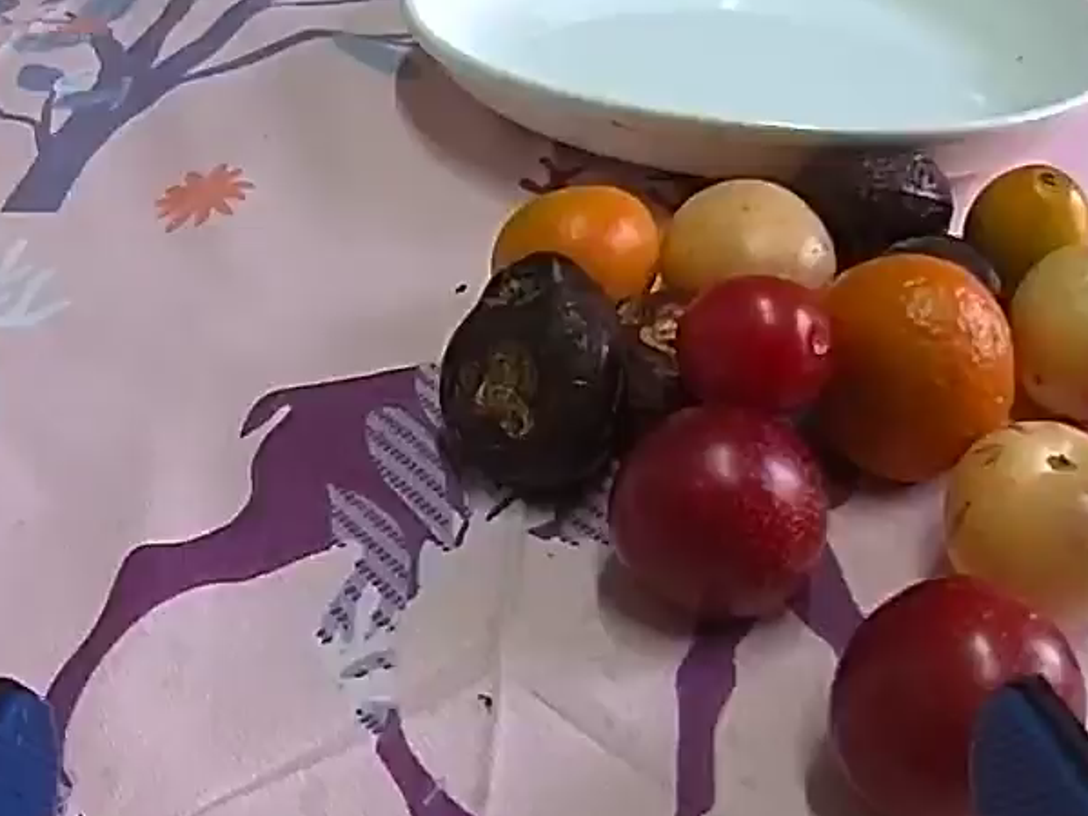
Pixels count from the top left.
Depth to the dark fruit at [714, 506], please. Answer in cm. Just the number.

18.6

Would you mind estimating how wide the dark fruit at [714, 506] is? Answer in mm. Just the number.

38

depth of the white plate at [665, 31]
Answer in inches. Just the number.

16.4

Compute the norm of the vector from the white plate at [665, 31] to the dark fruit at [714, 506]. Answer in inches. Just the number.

11.0

